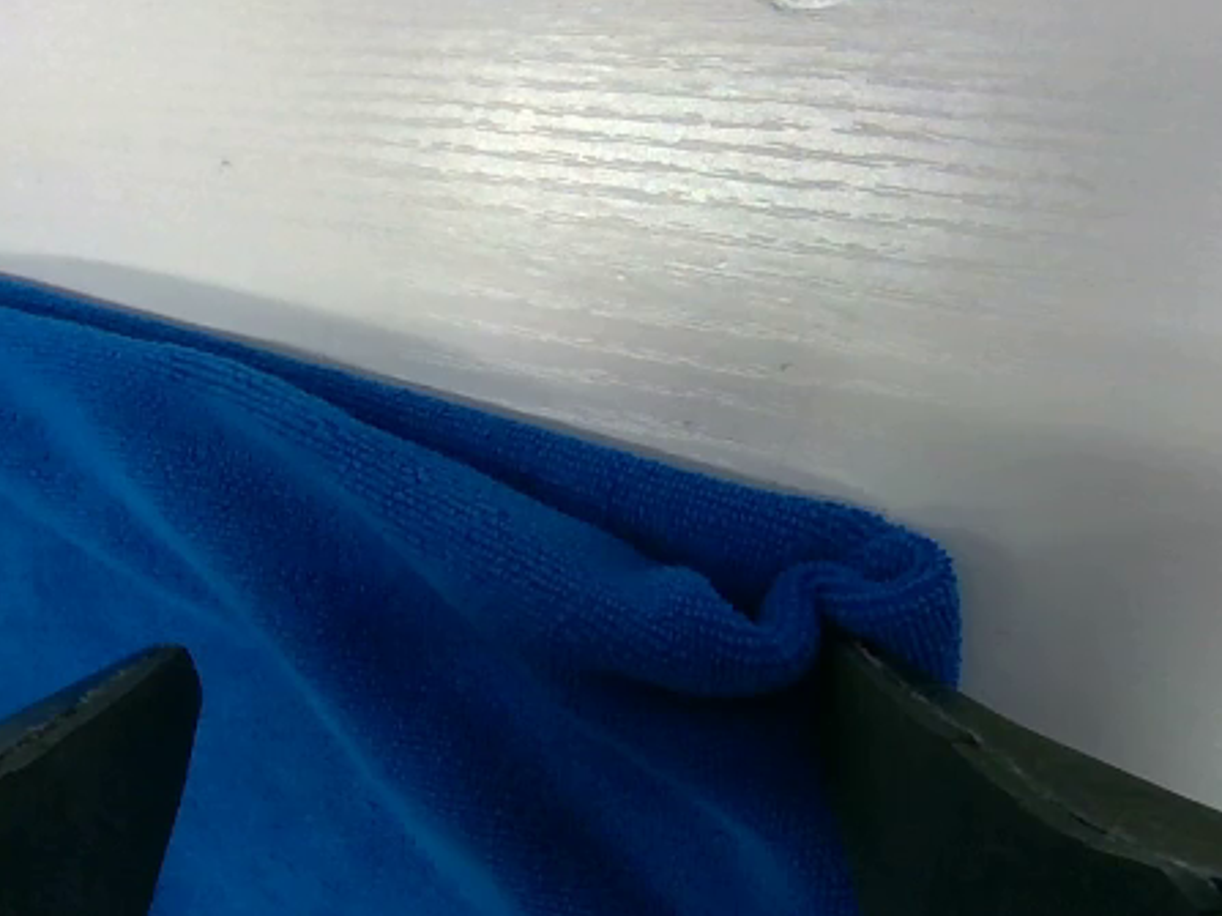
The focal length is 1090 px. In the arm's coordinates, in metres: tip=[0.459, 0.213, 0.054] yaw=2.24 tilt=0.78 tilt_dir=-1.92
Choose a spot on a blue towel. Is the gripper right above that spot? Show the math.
Blue towel: at (501, 906)
Spot straight below the gripper: (542, 639)
Gap right in the picture ≈ -0.011 m
Gap up in the picture ≈ -0.050 m
Picture right, in the arm's axes = (cos(yaw), sin(yaw)) = (cos(2.24), sin(2.24)) = (-0.620, 0.784)
Picture up, in the arm's axes = (-sin(yaw), cos(yaw)) = (-0.784, -0.620)
Move = gap right × picture right + gap up × picture up = -0.011 × (-0.620, 0.784) + (-0.050) × (-0.784, -0.620) = (0.046, 0.022) m
Target = tip + move = (0.459, 0.213) + (0.046, 0.022) = (0.505, 0.235) m
Distance to move = √(0.046² + 0.022²) = 0.051 m
Lined up (within 0.02 m)? 0.051 ≥ 0.02, so no
